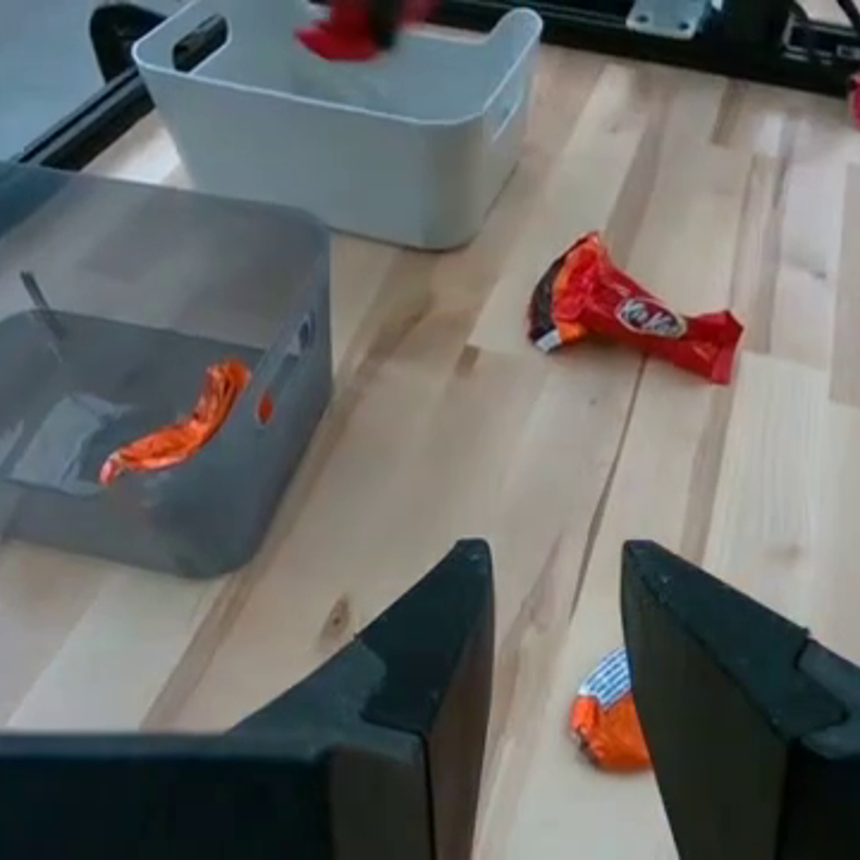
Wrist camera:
Which way the white bin located at (373, 144) moves to reach the red candy packet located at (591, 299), left or right in the image: right.
The way the red candy packet must go, vertically in the frame, to land at the white bin located at (373, 144) is up.
